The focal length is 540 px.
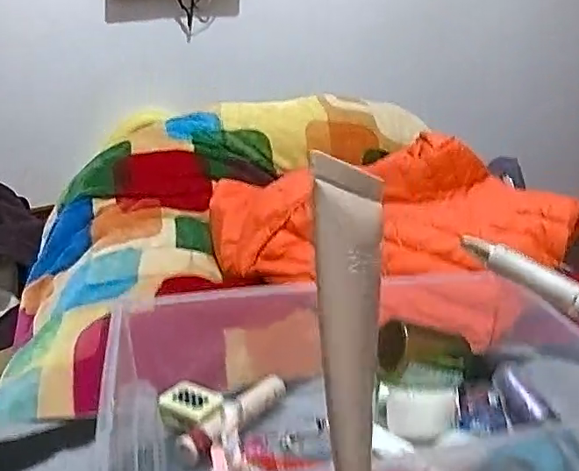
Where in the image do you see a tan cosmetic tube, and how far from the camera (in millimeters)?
(350, 303), 100 millimeters

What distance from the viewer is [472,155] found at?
79.4 centimetres

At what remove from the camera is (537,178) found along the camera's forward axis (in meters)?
2.09

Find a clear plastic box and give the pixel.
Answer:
(148,409)

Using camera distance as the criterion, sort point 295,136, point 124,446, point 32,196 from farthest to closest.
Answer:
point 32,196 > point 295,136 > point 124,446

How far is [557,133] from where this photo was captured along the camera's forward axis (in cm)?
201.6

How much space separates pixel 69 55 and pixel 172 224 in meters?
1.11

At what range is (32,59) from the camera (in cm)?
153.3

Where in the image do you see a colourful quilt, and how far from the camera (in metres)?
(148,216), 0.798 metres

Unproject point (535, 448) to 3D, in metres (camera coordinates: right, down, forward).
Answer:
(0.099, 0.083, 0.189)

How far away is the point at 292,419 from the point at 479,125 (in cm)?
186.2

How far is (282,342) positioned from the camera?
325 mm

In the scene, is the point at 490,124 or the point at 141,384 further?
the point at 490,124

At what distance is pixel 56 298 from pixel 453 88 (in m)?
1.60

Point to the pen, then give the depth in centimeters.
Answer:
(543, 281), 18.1 centimeters

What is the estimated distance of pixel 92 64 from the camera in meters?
1.59

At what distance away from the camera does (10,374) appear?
0.53 m

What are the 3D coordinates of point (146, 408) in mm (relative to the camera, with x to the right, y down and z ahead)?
(-86, 97, 298)

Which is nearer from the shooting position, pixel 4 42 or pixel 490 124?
pixel 4 42

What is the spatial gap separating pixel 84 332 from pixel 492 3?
5.907 feet

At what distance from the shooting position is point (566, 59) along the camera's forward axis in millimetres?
1881
